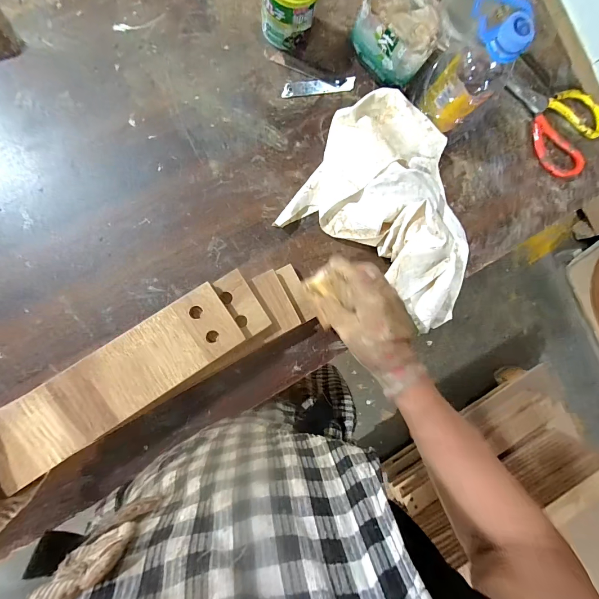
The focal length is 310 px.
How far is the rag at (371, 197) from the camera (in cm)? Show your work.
Endpoints: (289, 201), (451, 319)
Real span ≈ 26.3 cm
Apparent span = √((451 - 289)² + (319 - 201)²) = 200 px
Depth = focal length · real span / apparent span = 310 · 26.3 / 200 = 40.8 cm
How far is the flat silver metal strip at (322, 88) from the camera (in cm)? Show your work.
Endpoints: (282, 91), (355, 83)
Real span ≈ 9.9 cm
Apparent span = √((355 - 282)² + (91 - 83)²) = 73 px
Depth = focal length · real span / apparent span = 310 · 9.9 / 73 = 42.0 cm
